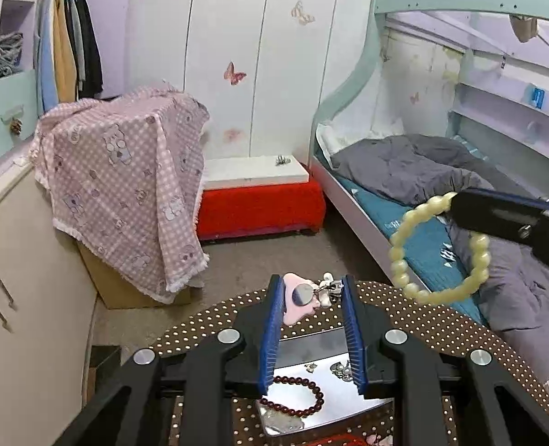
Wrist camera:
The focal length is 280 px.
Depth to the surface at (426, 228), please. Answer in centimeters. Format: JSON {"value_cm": 103.1}
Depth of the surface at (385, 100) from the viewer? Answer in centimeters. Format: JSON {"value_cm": 162.1}
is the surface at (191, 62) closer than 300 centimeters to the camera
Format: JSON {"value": true}
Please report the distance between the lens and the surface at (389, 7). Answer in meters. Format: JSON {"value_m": 1.106}
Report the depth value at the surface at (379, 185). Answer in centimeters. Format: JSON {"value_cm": 123.4}
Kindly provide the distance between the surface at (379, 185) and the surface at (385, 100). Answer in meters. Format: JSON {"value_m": 0.772}
